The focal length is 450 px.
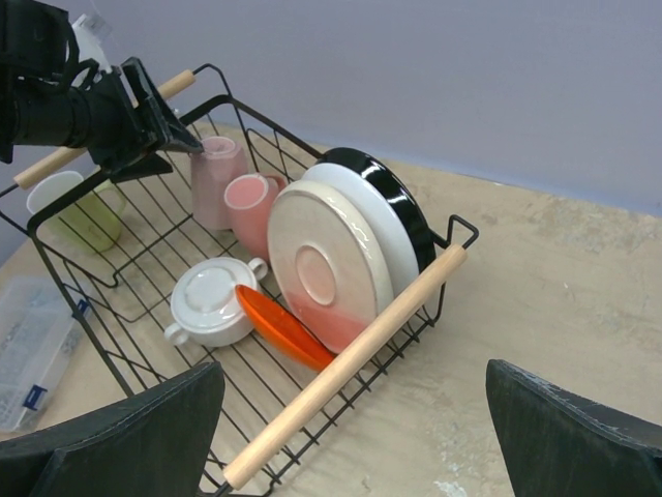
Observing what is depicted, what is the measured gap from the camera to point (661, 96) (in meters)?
0.468

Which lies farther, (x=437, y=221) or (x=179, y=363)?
(x=437, y=221)

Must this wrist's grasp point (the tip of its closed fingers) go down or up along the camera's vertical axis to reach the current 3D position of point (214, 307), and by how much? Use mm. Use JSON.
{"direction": "down", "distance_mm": 31}

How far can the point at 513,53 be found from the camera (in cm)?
51.5

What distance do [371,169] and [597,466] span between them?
388 millimetres

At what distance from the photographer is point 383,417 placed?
49.9 cm

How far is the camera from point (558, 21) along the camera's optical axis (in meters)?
0.465

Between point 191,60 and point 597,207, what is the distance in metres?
0.700

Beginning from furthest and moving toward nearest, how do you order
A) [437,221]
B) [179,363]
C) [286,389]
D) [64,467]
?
[437,221]
[179,363]
[286,389]
[64,467]

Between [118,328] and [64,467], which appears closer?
[64,467]

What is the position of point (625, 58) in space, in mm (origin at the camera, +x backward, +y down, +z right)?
(-458, -203, 314)

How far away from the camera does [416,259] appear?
1.449 ft

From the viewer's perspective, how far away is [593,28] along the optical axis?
1.483 feet

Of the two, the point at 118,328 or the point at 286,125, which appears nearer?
the point at 118,328

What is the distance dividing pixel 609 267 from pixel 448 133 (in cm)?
28.4

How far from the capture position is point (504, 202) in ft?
2.078

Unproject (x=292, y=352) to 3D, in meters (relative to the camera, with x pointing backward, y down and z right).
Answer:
(-0.439, 0.101, -0.037)

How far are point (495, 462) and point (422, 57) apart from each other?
0.490 meters

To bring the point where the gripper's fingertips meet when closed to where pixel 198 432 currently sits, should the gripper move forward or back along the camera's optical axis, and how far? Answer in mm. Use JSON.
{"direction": "back", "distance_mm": 24}

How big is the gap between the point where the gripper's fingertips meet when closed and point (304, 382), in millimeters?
408

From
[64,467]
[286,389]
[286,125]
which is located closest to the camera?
[64,467]

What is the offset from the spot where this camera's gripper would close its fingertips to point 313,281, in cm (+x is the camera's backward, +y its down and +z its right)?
(-36.7, -0.1, -2.6)

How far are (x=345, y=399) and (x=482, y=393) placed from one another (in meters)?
0.154

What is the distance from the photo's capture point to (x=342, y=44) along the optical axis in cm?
62.4

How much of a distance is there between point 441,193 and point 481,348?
247 millimetres

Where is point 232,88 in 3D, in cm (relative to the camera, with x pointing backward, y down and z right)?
(-80.3, -28.1, -17.3)

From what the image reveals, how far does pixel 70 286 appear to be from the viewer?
2.061ft
